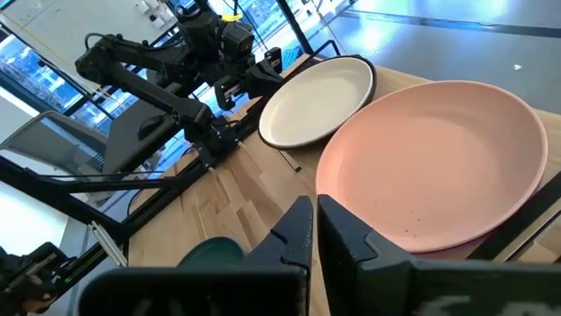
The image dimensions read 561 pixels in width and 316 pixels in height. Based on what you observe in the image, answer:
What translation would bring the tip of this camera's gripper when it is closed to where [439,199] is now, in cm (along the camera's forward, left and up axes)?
(14.0, -12.5, -1.8)

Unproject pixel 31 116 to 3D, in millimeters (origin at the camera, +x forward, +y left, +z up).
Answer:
(2945, 2664, 440)

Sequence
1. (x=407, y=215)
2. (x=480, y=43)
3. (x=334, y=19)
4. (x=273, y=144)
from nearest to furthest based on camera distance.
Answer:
(x=407, y=215) → (x=273, y=144) → (x=480, y=43) → (x=334, y=19)

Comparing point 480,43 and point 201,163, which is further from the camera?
point 480,43

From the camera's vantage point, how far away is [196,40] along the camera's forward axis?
0.520 metres

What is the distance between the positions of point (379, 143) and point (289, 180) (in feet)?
0.987

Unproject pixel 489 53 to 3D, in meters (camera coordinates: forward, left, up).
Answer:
(1.733, -1.257, 0.643)

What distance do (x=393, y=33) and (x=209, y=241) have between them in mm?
2493

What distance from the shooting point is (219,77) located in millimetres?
537

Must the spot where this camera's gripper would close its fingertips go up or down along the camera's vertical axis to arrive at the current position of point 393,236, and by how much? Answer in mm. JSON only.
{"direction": "down", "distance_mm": 51}

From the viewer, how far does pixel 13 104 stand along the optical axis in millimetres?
2842

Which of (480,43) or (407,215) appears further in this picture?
(480,43)

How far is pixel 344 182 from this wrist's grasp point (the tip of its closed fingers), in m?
0.222

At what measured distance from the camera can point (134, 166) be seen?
103.4 centimetres

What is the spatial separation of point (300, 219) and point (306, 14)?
3810 millimetres

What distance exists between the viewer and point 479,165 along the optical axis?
0.249 metres

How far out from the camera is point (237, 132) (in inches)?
32.27

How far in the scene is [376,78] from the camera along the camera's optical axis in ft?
1.282

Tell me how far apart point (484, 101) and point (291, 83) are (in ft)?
1.011

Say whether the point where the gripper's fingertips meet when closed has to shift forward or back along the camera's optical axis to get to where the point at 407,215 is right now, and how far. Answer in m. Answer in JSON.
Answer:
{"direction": "forward", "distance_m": 0.149}

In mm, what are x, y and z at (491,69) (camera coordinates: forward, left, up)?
(1648, -1206, 519)

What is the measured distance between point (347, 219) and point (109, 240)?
2.747ft

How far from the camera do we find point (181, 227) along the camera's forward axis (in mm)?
697

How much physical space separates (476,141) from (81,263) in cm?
99.0

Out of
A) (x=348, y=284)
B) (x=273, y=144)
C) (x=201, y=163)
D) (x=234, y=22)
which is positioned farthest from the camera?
(x=201, y=163)

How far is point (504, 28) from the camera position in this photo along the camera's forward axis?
1795 mm

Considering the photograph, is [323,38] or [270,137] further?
[323,38]
